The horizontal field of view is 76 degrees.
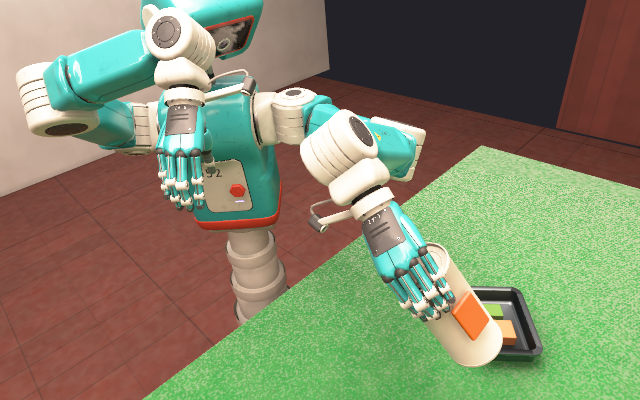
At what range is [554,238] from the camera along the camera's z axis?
2.713ft

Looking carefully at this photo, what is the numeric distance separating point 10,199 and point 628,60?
400.6cm

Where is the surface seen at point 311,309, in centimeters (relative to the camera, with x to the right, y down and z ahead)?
(-1.5, 19.4, 73.2)

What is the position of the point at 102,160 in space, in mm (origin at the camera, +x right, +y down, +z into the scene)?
(-1660, -301, 3150)

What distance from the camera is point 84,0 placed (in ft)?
9.057

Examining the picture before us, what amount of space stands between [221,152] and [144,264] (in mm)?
1596

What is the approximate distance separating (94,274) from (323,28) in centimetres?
332.8

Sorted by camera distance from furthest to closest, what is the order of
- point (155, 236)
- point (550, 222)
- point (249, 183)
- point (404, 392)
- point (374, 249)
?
point (155, 236) > point (550, 222) > point (249, 183) > point (404, 392) > point (374, 249)

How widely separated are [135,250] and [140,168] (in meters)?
0.987

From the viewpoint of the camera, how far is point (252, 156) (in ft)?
2.412

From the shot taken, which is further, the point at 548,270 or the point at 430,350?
the point at 548,270

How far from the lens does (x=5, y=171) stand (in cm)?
278.0

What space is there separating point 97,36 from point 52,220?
4.348 feet

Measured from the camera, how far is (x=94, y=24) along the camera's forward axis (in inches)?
112.16

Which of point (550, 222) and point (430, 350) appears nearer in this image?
point (430, 350)

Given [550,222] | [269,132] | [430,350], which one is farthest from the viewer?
[550,222]

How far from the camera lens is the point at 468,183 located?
1.020m

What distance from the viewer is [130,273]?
2.038 meters

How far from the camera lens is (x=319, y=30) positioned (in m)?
4.278

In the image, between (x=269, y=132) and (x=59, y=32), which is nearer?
(x=269, y=132)

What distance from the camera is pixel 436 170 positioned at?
2584 mm

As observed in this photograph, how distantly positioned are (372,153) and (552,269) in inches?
21.74

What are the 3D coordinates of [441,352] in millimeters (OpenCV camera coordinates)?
(187, 235, 637)
